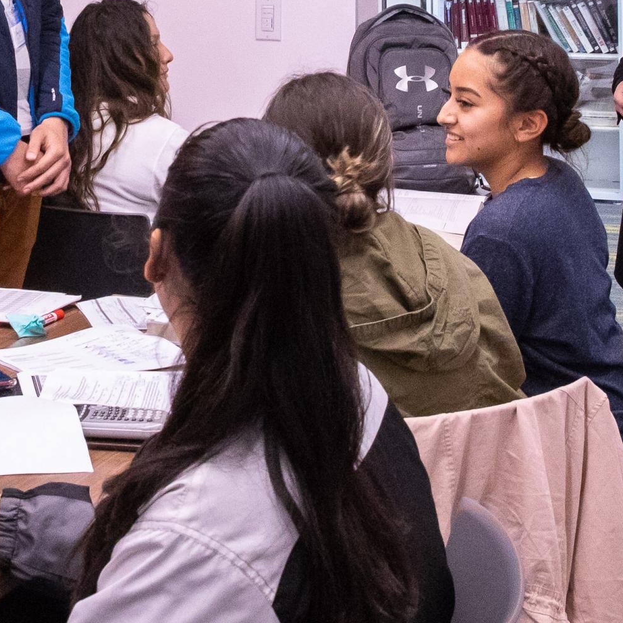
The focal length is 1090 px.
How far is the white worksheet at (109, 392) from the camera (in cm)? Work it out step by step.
Edge pixels: (18, 383), (177, 386)
True size: about 24.8 cm
Size in pixels = sqrt((177 - 18)^2 + (386 - 383)^2) = 159 px
Distance = focal length * true size / size in pixels = 1090 * 24.8 / 159 = 170.0 cm
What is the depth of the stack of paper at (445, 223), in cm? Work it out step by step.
Edge pixels: (394, 189), (468, 225)
True size: about 22.0 cm
Size in pixels = sqrt((468 - 394)^2 + (225 - 189)^2) = 82 px
Distance = focal length * true size / size in pixels = 1090 * 22.0 / 82 = 292.4 cm
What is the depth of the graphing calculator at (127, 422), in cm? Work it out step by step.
Edge pixels: (79, 420), (164, 424)
True size: about 11.9 cm
Size in pixels = sqrt((164 - 79)^2 + (424 - 420)^2) = 85 px
Distance = focal length * true size / size in pixels = 1090 * 11.9 / 85 = 152.6 cm
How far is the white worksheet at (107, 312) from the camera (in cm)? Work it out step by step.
Edge pixels: (77, 306), (146, 311)
True size: about 13.6 cm
Size in pixels = sqrt((146 - 77)^2 + (311 - 306)^2) = 69 px
Distance = focal length * true size / size in pixels = 1090 * 13.6 / 69 = 214.8 cm
